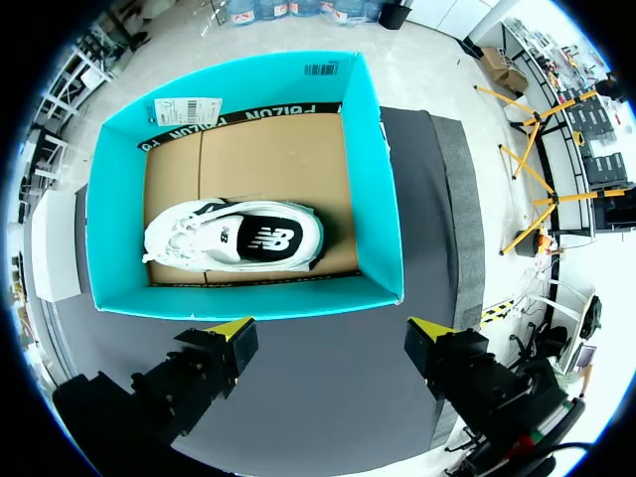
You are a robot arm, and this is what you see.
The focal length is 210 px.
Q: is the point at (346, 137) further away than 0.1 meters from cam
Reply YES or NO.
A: YES.
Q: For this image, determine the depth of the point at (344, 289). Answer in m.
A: 0.232 meters.
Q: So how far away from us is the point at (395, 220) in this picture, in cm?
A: 17.6 centimeters.
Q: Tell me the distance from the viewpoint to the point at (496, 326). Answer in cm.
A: 125.8 centimeters.
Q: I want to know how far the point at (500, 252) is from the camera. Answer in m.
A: 1.227 meters.
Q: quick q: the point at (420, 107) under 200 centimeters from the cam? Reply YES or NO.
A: YES.
